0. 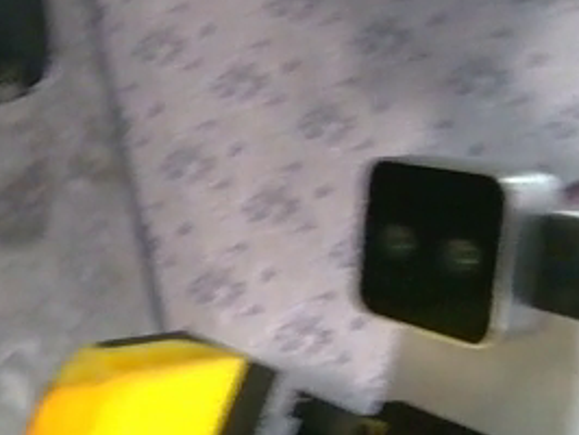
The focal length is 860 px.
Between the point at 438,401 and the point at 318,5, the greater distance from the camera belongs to the point at 318,5.
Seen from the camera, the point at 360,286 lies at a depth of 23.2 cm.
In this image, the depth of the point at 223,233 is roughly 76.9 cm.
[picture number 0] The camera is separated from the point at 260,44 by 77.5 cm.
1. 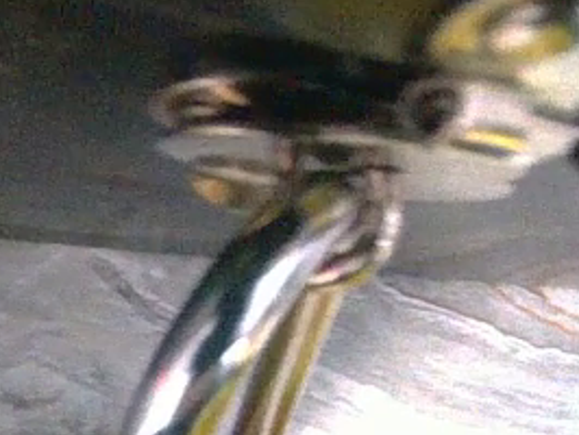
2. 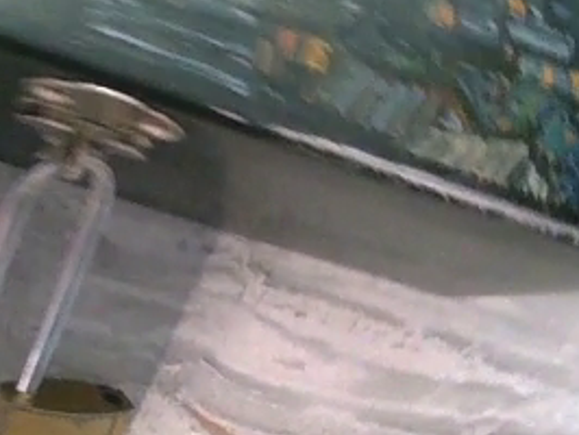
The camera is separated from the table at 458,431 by 22.9 cm.
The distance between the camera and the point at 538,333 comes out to 24.3 cm.
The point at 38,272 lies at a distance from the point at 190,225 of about 3.8 cm.
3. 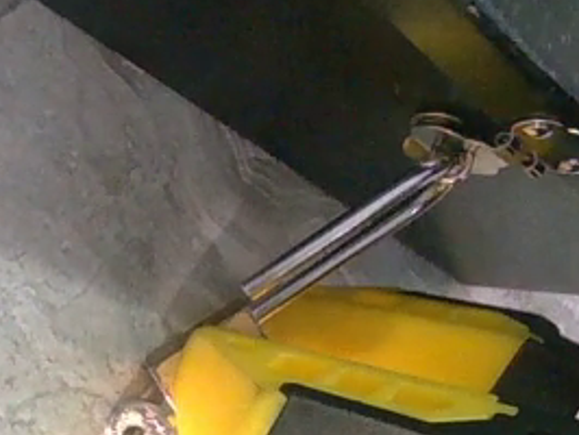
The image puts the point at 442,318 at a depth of 20.7 cm.
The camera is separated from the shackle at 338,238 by 19.4 cm.
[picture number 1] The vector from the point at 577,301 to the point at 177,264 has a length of 7.7 cm.
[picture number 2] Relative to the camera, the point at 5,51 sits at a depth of 10.9 cm.
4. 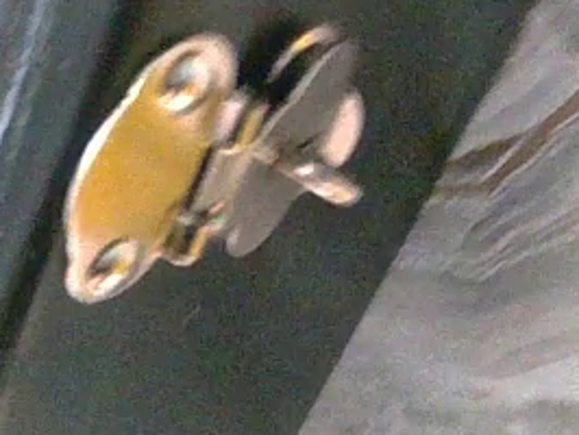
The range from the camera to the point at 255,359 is 11.6 cm.
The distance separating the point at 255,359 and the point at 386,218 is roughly 2.8 cm.
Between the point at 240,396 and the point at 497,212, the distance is 4.6 cm.
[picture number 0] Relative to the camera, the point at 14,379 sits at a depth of 45.4 cm.
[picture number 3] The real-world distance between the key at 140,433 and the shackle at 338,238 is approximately 6.4 cm.
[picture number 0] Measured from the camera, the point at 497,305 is 20.8 cm away.
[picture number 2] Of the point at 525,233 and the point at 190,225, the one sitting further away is the point at 190,225.
